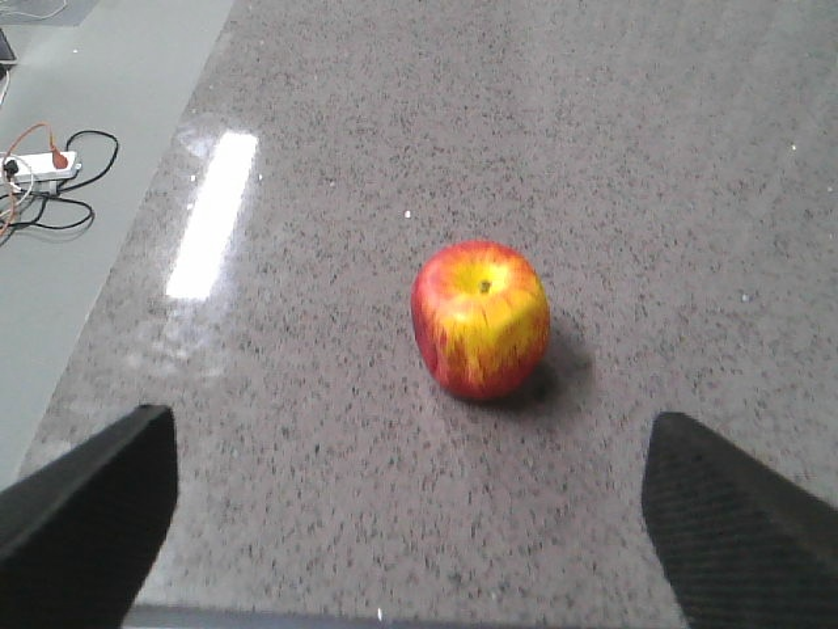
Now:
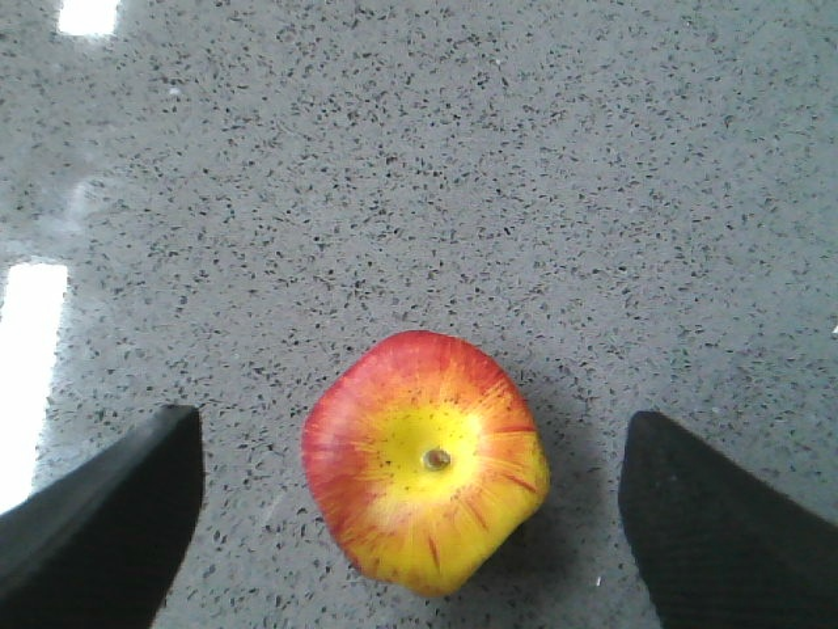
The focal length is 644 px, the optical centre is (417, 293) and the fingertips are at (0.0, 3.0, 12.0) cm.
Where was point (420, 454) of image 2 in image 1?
[476, 282]
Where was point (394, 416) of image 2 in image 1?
[462, 267]
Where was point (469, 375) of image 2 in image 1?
[500, 251]
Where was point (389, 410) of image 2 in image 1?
[459, 265]
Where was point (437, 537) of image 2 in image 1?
[486, 309]
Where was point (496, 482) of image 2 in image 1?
[517, 288]
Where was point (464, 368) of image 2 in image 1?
[498, 249]
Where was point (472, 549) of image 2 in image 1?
[504, 315]
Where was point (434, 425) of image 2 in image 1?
[482, 271]
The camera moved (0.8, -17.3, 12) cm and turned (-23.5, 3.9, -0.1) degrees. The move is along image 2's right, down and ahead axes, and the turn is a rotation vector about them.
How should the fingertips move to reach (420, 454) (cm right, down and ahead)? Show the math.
Match in image 1: (476, 282)
Lens distortion: small
Without the rotation = (476, 282) rotated by (23.5, -3.9, 0.1) degrees = (435, 0)
Disparity in y = 0 - 454 = -454 px
Pixels from centre = 0 - 293 = -293 px
Depth = (focal length * move down - pixels from centre * move ahead) / disparity = (644 * (-17.3) - (-293) * 12) / (-454) = (-11141.2 - (-3516)) / (-454) = -7625.2 / (-454) = 16.8 cm
Right of the camera = (x - centre x) * depth / focal length = (420 - 417) * 16.8 / 644 = 0.1 cm
Down from the camera = (y - centre y) * depth / focal length = (454 - 293) * 16.8 / 644 = 4.2 cm
Offset = (right, down, depth) - fingertips = (0.1, 4.2, 16.8) - (0.0, 3.0, 12.0) = (0.1, 1.2, 4.8) cm
Between the fingers? no
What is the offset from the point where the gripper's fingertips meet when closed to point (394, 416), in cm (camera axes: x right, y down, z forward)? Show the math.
Match in image 1: (462, 267)
Lens distortion: small
Without the rotation = (462, 267) rotated by (23.5, -3.9, 0.1) degrees = (420, -18)
Disparity in y = -18 - 416 = -434 px
Pixels from centre = -18 - 293 = -311 px
Depth = (focal length * move down - pixels from centre * move ahead) / disparity = (644 * (-17.3) - (-311) * 12) / (-434) = (-11141.2 - (-3732)) / (-434) = -7409.2 / (-434) = 17.1 cm
Right of the camera = (x - centre x) * depth / focal length = (394 - 417) * 17.1 / 644 = -0.6 cm
Down from the camera = (y - centre y) * depth / focal length = (416 - 293) * 17.1 / 644 = 3.3 cm
Offset = (right, down, depth) - fingertips = (-0.6, 3.3, 17.1) - (0.0, 3.0, 12.0) = (-0.6, 0.3, 5.1) cm
Between the fingers? no
